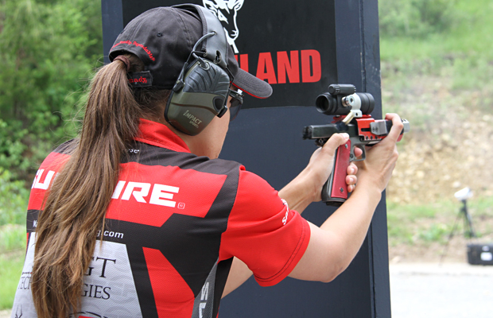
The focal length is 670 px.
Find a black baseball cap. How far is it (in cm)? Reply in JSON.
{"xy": [174, 48], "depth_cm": 96.6}
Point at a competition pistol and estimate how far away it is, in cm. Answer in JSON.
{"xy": [349, 124], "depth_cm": 123.0}
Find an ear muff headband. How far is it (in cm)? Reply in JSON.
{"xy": [201, 79], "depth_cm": 97.2}
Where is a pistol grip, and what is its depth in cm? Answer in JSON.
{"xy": [338, 177], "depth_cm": 118.2}
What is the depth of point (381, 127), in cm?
123.5
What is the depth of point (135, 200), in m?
0.91
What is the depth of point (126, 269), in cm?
90.4
